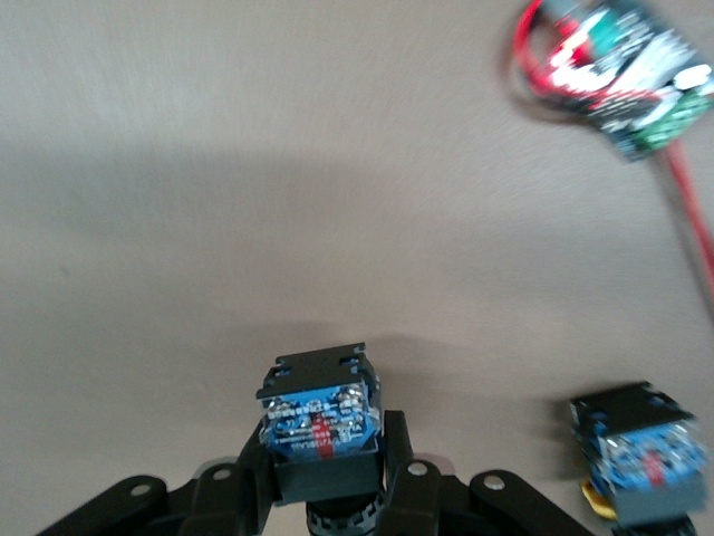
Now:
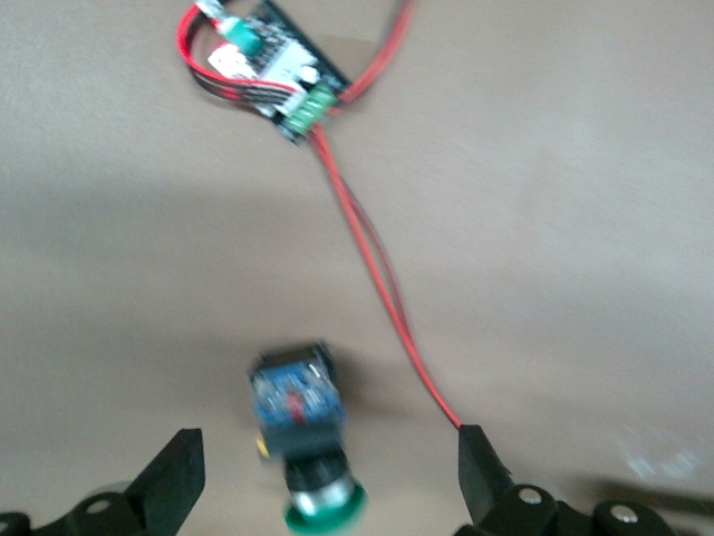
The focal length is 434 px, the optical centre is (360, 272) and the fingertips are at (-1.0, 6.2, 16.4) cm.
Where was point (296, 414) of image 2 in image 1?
[654, 476]
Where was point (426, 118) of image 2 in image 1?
out of view
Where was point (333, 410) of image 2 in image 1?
[697, 472]
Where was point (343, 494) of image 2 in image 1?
out of view
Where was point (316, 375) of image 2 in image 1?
[685, 436]
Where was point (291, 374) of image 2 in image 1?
[655, 434]
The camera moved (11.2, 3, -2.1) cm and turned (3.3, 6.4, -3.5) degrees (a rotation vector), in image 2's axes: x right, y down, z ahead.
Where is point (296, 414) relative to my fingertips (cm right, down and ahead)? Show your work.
In image 1: (654, 476)
Lens distortion: small
With the camera's turn undone = (654, 476) rotated by (-3.3, -6.4, 3.5) degrees = (582, 509)
Shift in x = 582 − 296 = 286 px
Pixels from centre = 582 − 360 = 222 px
Depth = (focal length × move right − pixels from centre × move ahead) ÷ shift = (434 × 11.2 − 222 × (-2.1)) ÷ 286 = (4860.8 − (-466.2)) ÷ 286 = 5327 ÷ 286 = 18.6 cm
Right of the camera = (x − centre x) × depth ÷ focal length = (296 − 360) × 18.6 ÷ 434 = -2.7 cm
Down from the camera = (y − centre y) × depth ÷ focal length = (414 − 272) × 18.6 ÷ 434 = 6.1 cm
From the fingertips = (right, down, depth) − fingertips = (-2.7, 6.1, 18.6) − (-1.0, 6.2, 16.4) = (-1.7, -0.1, 2.2) cm
Between the fingers? no
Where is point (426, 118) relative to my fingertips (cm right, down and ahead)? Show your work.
In image 1: out of view, so can't triangulate
Depth ≈ 19.1 cm
Right of the camera = (x − centre x) × depth ÷ focal length = (426 − 360) × 19.1 ÷ 434 = 2.9 cm
Down from the camera = (y − centre y) × depth ÷ focal length = (118 − 272) × 19.1 ÷ 434 = -6.8 cm
From the fingertips = (right, down, depth) − fingertips = (2.9, -6.8, 19.1) − (-1.0, 6.2, 16.4) = (3.9, -13.0, 2.7) cm
Between the fingers? no
